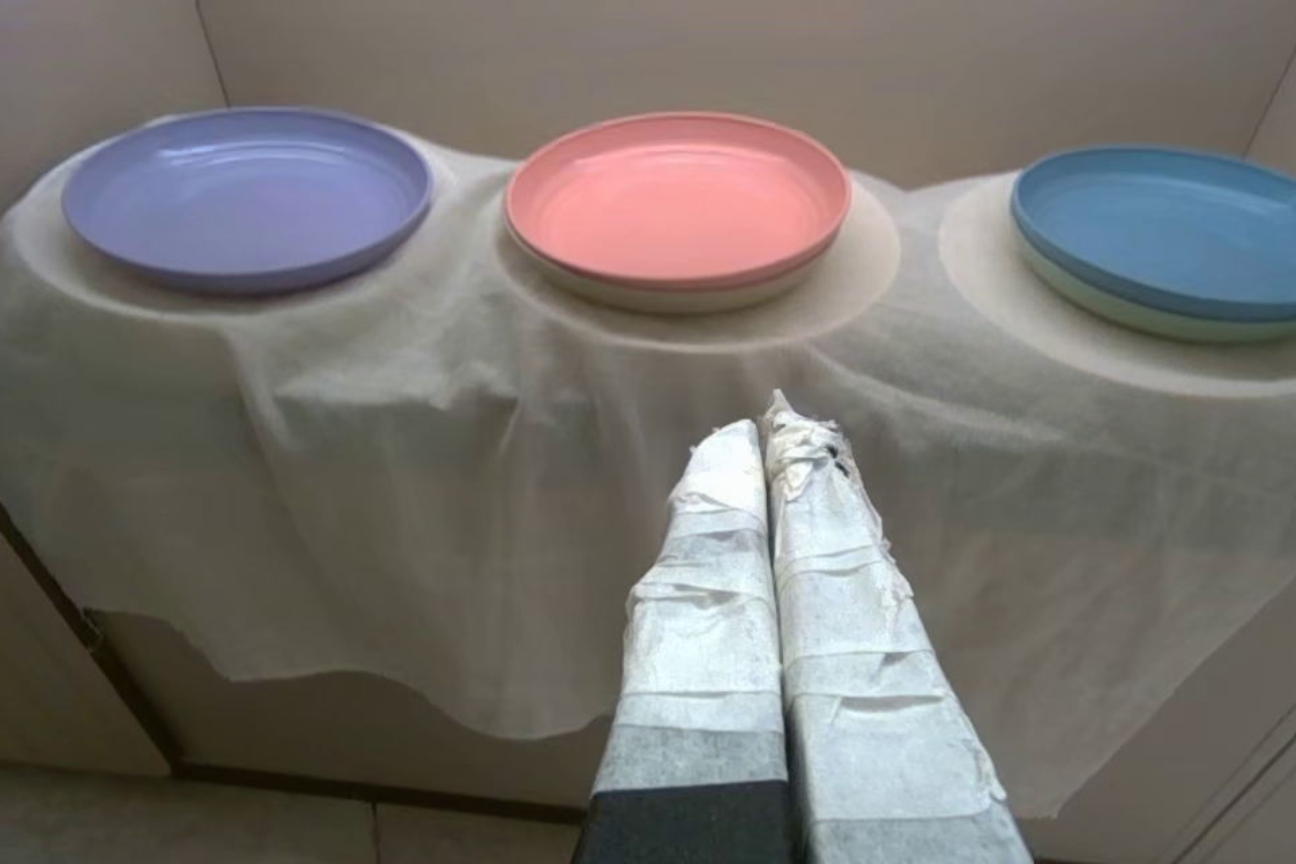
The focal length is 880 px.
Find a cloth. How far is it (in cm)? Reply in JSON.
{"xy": [343, 474], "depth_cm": 46.2}
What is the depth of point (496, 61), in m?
0.664
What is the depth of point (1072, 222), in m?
0.537
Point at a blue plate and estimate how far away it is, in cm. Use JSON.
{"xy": [1190, 231], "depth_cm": 53.4}
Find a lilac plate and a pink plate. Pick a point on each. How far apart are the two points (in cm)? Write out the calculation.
Lilac plate: pixel (240, 200), depth: about 52.5 cm
Pink plate: pixel (679, 200), depth: about 53.3 cm
Gap in the image plane: about 26.5 cm
Depth gap = 53.3 - 52.5 = 0.8 cm
Distance = sqrt(gap in the image plane^2 + depth gap^2) = sqrt(26.5^2 + 0.8^2) = 26.5 cm
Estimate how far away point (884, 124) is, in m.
0.673
